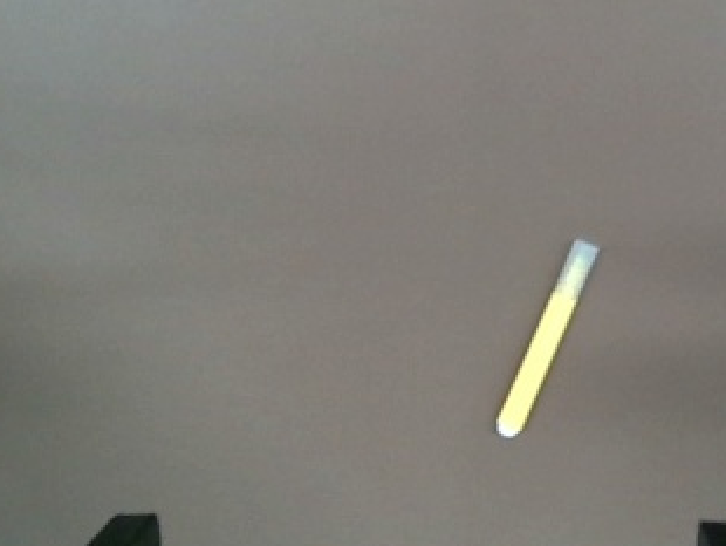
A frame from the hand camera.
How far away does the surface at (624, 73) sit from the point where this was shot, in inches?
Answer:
20.3
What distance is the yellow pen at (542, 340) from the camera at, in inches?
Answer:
22.1
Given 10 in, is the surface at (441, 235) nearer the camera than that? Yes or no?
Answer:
No.
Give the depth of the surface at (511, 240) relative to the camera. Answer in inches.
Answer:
21.6
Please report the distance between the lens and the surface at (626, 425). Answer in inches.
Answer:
22.5
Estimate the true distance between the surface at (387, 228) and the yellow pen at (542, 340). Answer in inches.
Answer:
4.7
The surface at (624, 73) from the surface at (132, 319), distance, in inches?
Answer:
13.3
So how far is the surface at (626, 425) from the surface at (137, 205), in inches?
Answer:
13.2
